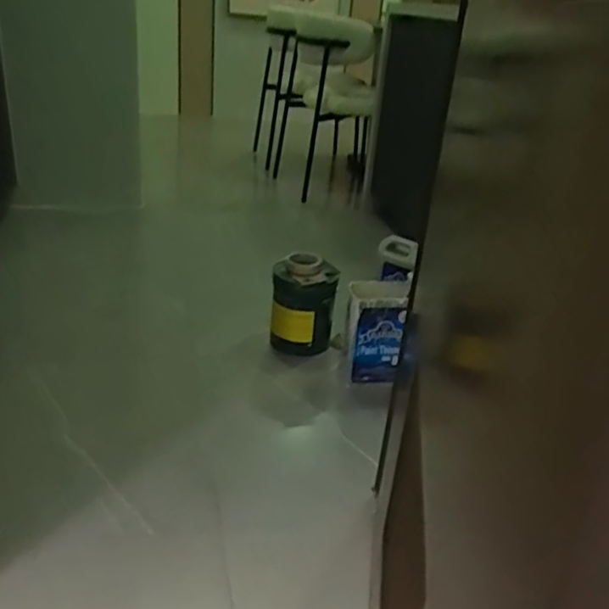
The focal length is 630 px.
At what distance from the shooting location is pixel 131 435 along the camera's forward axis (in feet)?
4.784

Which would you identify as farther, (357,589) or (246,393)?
(246,393)

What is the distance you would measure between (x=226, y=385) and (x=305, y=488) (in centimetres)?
51.5

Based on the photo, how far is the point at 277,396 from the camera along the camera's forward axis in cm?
143.6

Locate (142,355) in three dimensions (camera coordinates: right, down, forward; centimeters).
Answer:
(-42.2, 13.4, 163.2)

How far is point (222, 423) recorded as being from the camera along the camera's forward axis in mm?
1334

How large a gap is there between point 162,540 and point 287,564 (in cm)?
20.9

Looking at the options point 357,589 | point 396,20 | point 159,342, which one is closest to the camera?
point 357,589

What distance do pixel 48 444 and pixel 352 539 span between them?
0.613 metres

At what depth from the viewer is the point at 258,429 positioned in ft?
4.340

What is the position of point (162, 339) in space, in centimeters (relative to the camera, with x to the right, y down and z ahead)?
(-38.5, 9.5, 169.3)

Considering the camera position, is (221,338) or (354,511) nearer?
(354,511)

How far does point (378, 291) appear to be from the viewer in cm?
148.0

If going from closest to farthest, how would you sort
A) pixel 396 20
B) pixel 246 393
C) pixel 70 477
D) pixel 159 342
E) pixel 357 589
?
pixel 357 589 → pixel 70 477 → pixel 246 393 → pixel 159 342 → pixel 396 20

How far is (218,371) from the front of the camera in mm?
1637

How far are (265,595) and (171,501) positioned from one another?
0.788 ft

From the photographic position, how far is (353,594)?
0.943 m

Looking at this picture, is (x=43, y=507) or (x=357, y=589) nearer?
(x=357, y=589)

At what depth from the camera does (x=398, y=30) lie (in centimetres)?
261.7

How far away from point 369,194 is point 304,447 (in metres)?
1.849

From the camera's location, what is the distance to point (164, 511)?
107.0 cm

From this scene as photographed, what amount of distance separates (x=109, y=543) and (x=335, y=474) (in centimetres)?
42.5

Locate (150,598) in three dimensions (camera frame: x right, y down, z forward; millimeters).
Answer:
(-231, 440, 937)
